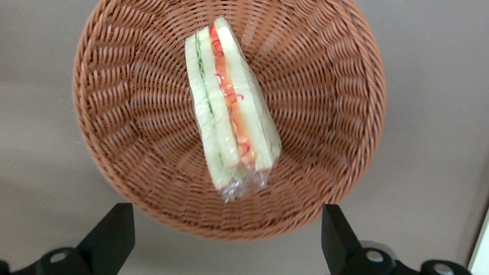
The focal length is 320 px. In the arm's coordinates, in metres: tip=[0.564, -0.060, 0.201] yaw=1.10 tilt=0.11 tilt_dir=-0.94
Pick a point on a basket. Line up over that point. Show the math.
Basket: pixel (304, 34)
Spot straight below the gripper: (242, 150)
Offset right in the image ~ 0.054 m
Offset up in the image ~ 0.078 m
Image right, in the arm's axes = (cos(yaw), sin(yaw)) = (cos(1.10), sin(1.10)) = (0.454, 0.891)
Image up, in the arm's axes = (-sin(yaw), cos(yaw)) = (-0.891, 0.454)
Move = offset right * image right + offset up * image up = 0.054 * (0.454, 0.891) + 0.078 * (-0.891, 0.454) = (-0.045, 0.084) m
New position = tip + move = (0.564, -0.060) + (-0.045, 0.084) = (0.519, 0.024) m
Distance to move = sqrt((-0.045)**2 + 0.084**2) = 0.095 m
Lined up before moving (within 0.02 m)? 0.095 >= 0.02, so no
